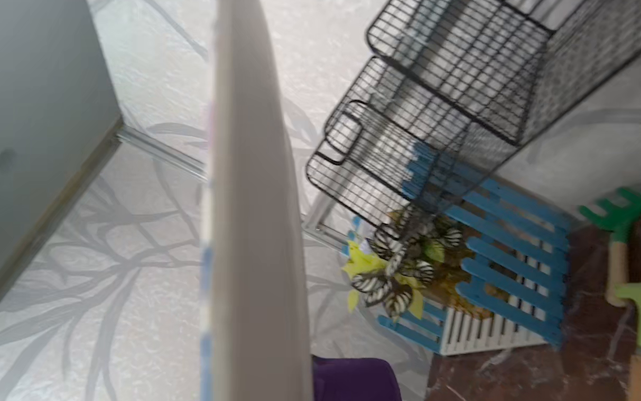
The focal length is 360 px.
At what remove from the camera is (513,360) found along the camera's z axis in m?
0.60

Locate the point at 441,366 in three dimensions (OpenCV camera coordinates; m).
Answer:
(0.262, 0.344, 0.780)

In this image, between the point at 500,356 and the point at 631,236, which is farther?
the point at 500,356

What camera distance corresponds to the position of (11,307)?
27.38 inches

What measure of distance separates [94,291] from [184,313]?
20.9 centimetres

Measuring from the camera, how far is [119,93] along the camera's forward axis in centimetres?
82.5

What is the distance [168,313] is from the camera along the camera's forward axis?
0.78m

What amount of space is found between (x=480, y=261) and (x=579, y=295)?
14.2 centimetres

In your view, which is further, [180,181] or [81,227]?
[180,181]

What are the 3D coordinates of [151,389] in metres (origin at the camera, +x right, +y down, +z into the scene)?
(-0.367, 0.383, 0.709)

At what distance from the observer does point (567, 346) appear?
52.7 centimetres

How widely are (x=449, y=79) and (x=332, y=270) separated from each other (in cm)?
55.2

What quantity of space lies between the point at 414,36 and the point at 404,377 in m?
0.72

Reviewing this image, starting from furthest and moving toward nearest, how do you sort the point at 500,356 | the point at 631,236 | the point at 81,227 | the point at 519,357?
the point at 81,227
the point at 500,356
the point at 519,357
the point at 631,236

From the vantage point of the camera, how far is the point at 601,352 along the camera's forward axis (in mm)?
478

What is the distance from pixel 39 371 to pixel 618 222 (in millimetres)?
1055

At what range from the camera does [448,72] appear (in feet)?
1.65

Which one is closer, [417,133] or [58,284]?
[417,133]

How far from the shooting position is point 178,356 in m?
0.75

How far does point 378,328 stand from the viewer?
0.90m

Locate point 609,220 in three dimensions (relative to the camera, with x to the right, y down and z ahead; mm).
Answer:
(414, 31, 554)

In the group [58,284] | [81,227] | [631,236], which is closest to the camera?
[631,236]

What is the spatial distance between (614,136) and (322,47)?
1.378ft
